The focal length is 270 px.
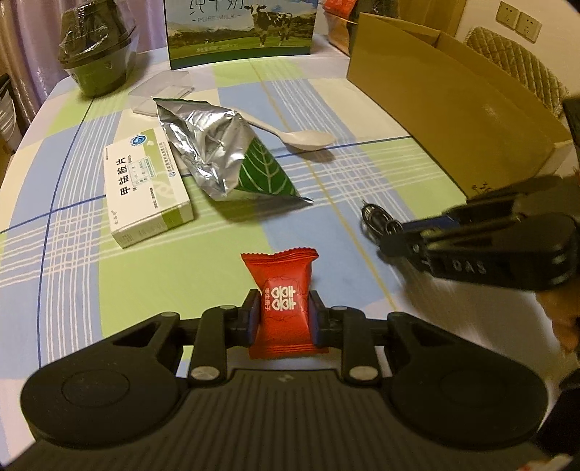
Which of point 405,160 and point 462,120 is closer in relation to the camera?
point 462,120

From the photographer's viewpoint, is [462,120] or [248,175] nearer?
[248,175]

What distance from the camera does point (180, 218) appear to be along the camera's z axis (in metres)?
0.203

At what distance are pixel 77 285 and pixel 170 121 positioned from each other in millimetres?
174

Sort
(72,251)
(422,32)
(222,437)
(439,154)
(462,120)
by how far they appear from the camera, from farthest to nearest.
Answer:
1. (422,32)
2. (439,154)
3. (462,120)
4. (72,251)
5. (222,437)

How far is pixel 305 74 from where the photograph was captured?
0.385 m

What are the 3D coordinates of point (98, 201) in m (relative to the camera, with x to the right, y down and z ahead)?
(-0.180, -0.030, 0.213)

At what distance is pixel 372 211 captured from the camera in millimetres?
209

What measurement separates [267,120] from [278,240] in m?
0.165

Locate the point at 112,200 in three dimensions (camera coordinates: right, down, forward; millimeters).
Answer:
(-141, -27, 188)

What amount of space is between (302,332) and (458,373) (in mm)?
85

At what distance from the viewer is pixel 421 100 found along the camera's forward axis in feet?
0.894

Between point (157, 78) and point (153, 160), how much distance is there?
244mm

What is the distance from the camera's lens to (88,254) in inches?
7.21

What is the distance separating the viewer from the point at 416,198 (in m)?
0.252

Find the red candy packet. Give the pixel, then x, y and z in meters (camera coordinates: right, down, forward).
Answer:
(281,300), at (-0.002, 0.035, 0.138)

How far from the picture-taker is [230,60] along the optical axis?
39.7cm

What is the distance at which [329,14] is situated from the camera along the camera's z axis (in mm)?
429
